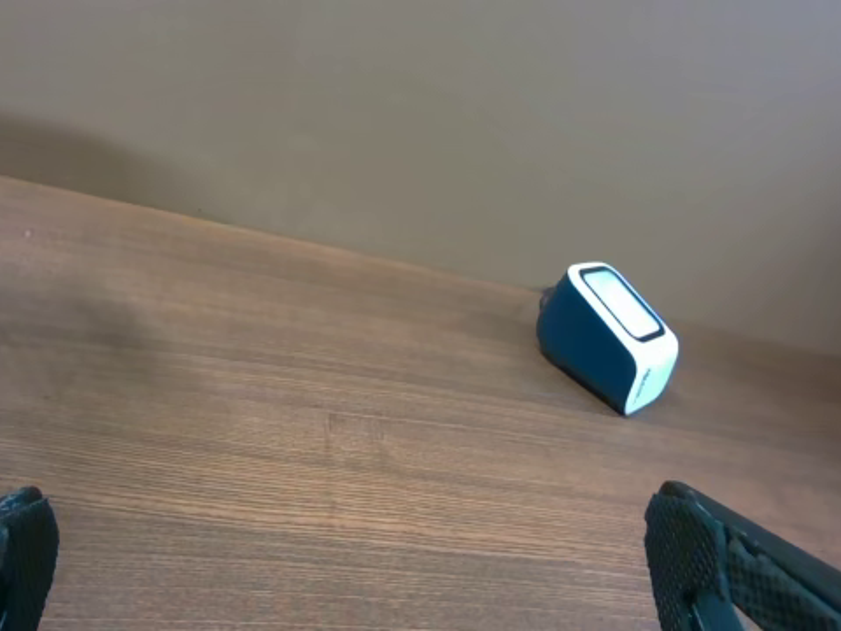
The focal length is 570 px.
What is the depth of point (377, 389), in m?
0.423
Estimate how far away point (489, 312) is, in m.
0.594
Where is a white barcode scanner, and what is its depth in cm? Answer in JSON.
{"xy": [605, 339], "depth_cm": 48.4}
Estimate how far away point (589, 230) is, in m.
0.652
